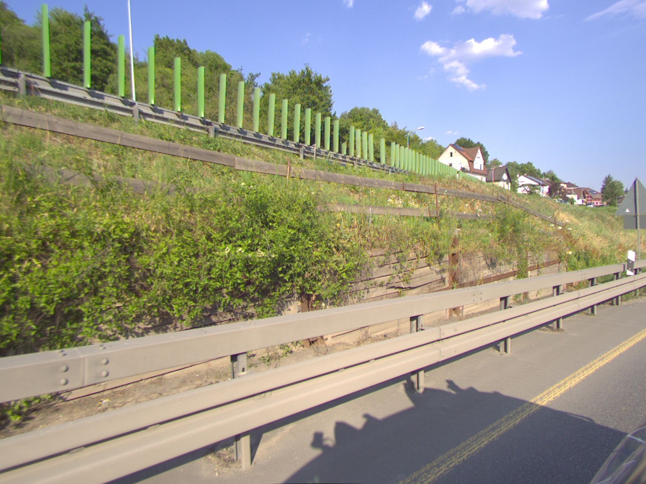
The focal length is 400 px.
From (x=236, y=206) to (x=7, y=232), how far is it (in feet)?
6.42

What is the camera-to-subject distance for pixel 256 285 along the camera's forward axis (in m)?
4.42

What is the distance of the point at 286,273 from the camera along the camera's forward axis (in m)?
4.71

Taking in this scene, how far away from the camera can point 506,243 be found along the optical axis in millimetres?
8826

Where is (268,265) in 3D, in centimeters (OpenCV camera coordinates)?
(-59, 24, 435)

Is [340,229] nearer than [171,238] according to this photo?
No

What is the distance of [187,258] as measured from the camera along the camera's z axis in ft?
12.6

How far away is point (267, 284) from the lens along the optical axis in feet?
14.4

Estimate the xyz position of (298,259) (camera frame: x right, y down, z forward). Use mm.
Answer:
(-300, 204, 4835)

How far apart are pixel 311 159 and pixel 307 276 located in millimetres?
9505

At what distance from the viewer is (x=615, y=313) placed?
26.1 feet

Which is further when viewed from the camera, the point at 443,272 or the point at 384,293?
the point at 443,272

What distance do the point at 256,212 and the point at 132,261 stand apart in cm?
143

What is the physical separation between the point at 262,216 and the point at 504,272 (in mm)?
6746

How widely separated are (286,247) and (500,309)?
624 centimetres

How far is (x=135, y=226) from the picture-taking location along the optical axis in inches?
143

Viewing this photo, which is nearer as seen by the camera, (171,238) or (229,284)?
(171,238)

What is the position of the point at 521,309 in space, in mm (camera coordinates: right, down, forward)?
(4404, 1452, 8987)

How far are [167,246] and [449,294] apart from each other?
18.5ft

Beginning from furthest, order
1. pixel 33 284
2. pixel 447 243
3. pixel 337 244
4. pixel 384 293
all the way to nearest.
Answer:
pixel 447 243, pixel 384 293, pixel 337 244, pixel 33 284

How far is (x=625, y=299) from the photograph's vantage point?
9409mm

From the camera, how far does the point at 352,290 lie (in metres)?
5.85

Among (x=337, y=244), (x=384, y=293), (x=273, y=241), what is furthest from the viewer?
(x=384, y=293)
